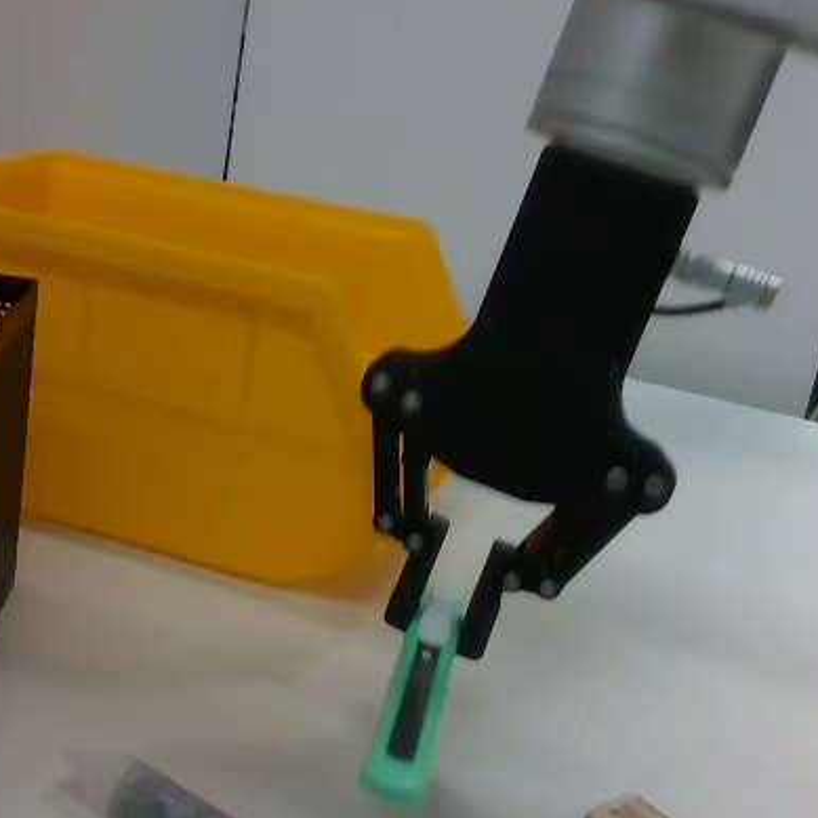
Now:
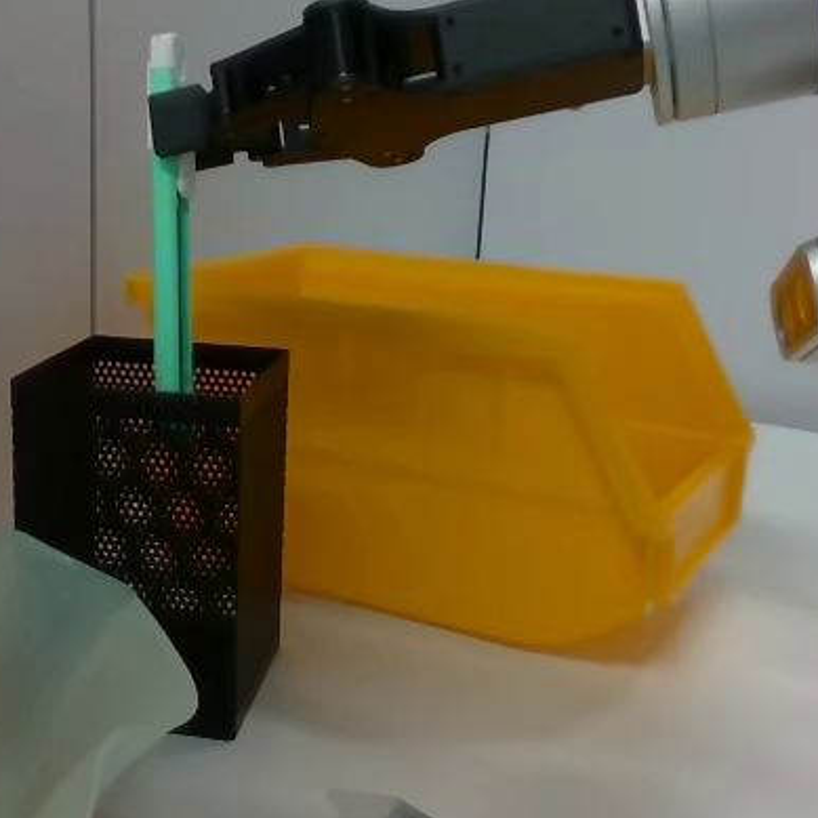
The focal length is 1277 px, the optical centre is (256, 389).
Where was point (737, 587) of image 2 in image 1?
[457, 517]
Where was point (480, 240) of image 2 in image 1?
[229, 148]
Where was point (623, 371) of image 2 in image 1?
[368, 305]
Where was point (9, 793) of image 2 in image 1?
out of view
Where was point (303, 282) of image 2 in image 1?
[51, 187]
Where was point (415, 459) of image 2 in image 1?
[163, 395]
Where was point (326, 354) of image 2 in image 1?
[76, 281]
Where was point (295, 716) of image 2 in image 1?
[29, 661]
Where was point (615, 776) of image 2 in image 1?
[341, 720]
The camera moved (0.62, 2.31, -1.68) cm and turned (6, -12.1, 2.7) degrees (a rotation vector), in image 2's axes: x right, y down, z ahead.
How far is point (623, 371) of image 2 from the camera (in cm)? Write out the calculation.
In image 1: (368, 305)
Lens distortion: small
Corrected for the turn = (368, 305) rotated by (-6, 12.1, -2.7) degrees = (648, 427)
Shift in y = 427 - 371 = 56 px
Pixels from centre = 427 - 389 = 38 px
Depth = (focal length * move down - pixels from centre * move ahead) / shift = (1277 * 2.31 - 38 * (-1.68)) / 56 = (2949.87 - (-63.84)) / 56 = 3013.71 / 56 = 53.8 cm
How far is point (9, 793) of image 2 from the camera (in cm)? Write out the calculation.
In image 1: out of view, so can't triangulate
Depth by eye ≈ 34.3 cm
